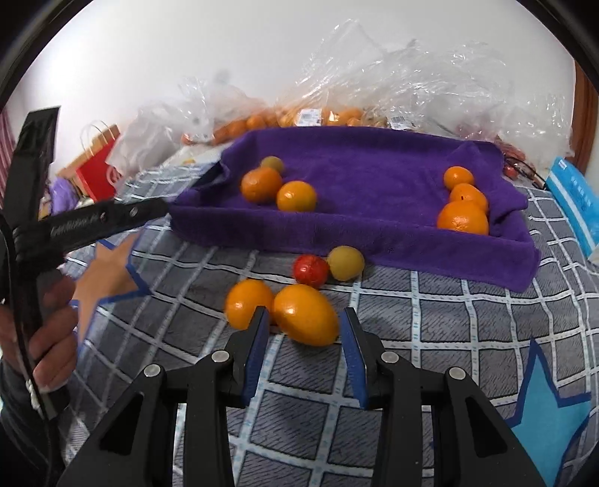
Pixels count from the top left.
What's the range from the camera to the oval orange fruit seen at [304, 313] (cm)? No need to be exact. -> 11 cm
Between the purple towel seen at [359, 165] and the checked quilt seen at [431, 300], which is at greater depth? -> the purple towel
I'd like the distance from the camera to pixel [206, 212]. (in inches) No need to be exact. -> 7 in
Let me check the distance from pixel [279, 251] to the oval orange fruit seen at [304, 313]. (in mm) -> 83 mm
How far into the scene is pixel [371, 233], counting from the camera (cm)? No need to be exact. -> 15 cm
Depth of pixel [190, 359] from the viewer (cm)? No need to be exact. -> 13 cm
